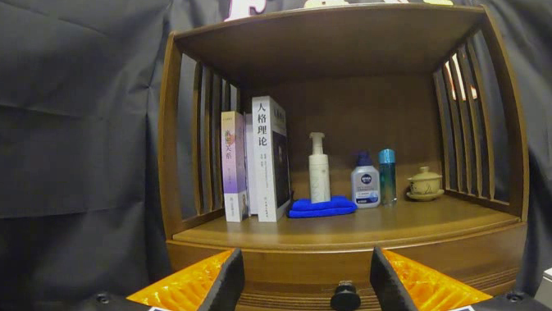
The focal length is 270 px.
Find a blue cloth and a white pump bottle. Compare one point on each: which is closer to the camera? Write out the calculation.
Blue cloth: pixel (340, 206), depth ≈ 50.9 cm
White pump bottle: pixel (318, 158), depth ≈ 57.6 cm
Comparison: 50.9 < 57.6
Answer: blue cloth
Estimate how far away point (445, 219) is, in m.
0.382
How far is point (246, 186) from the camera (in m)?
0.490
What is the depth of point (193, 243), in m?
0.339
